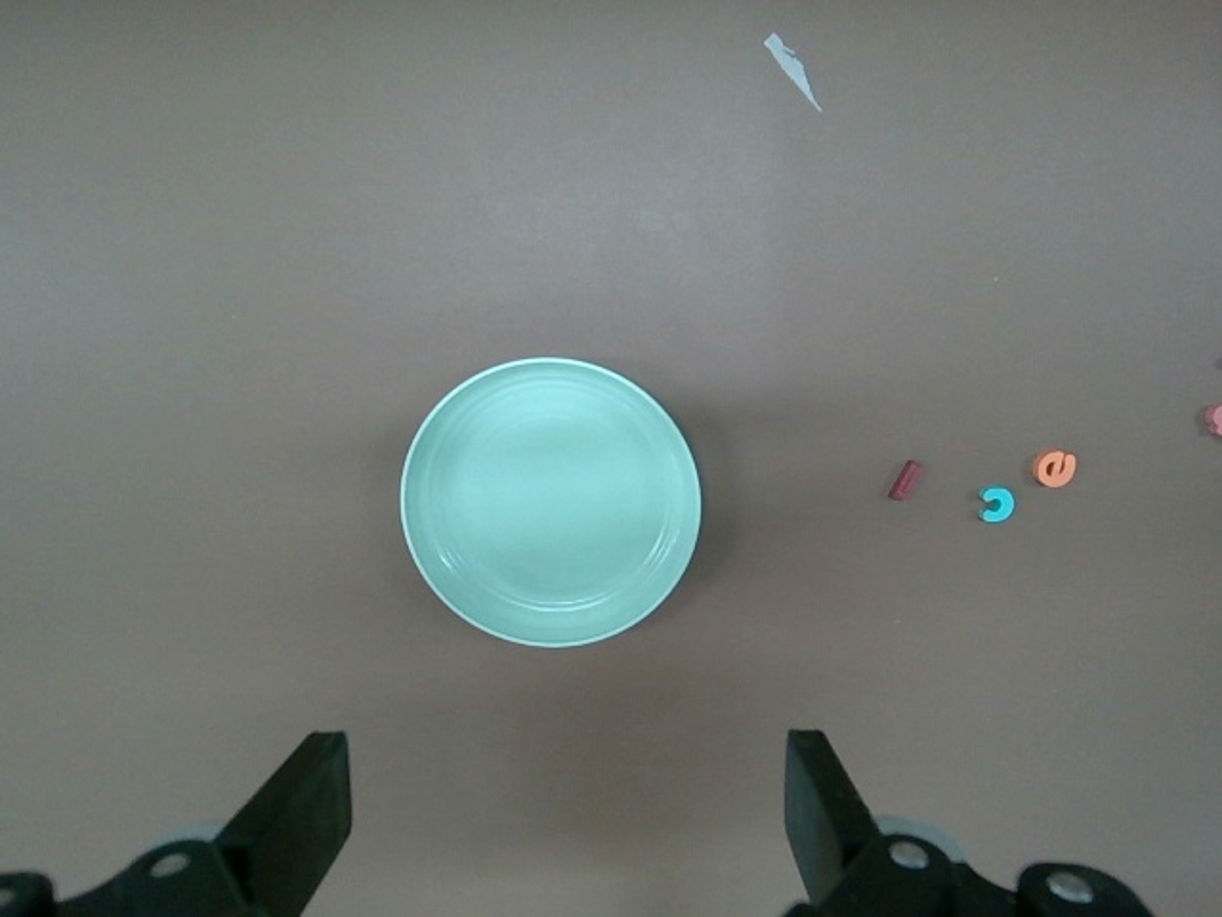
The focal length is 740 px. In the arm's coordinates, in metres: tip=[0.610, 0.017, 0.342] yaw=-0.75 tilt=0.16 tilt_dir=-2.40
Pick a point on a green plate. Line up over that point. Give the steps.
Green plate: pixel (552, 501)
Where the gripper would land: (606, 434)
Error right in the image: about -0.038 m
Error up in the image: about -0.045 m
Image right, in the arm's axes = (cos(yaw), sin(yaw)) = (cos(-0.75), sin(-0.75)) = (0.732, -0.682)
Image up, in the arm's axes = (-sin(yaw), cos(yaw)) = (0.682, 0.732)
Move = error right * image right + error up * image up = -0.038 * (0.732, -0.682) + (-0.045) * (0.682, 0.732) = (-0.059, -0.007) m
Goal = tip + move = (0.610, 0.017) + (-0.059, -0.007) = (0.551, 0.010) m
Distance to move = sqrt((-0.059)^2 + (-0.007)^2) = 0.059 m
Lined up before moving (within 0.02 m)? 0.059 >= 0.02, so no
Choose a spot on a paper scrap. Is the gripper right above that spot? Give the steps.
Paper scrap: pixel (795, 71)
Where the gripper would land: (606, 434)
Error right in the image: about 0.121 m
Error up in the image: about 0.224 m
Image right, in the arm's axes = (cos(yaw), sin(yaw)) = (cos(-0.75), sin(-0.75)) = (0.732, -0.682)
Image up, in the arm's axes = (-sin(yaw), cos(yaw)) = (0.682, 0.732)
Move = error right * image right + error up * image up = 0.121 * (0.732, -0.682) + 0.224 * (0.682, 0.732) = (0.241, 0.081) m
Goal = tip + move = (0.610, 0.017) + (0.241, 0.081) = (0.851, 0.098) m
Distance to move = sqrt(0.241^2 + 0.081^2) = 0.254 m
Lined up (within 0.02 m)? 0.254 >= 0.02, so no
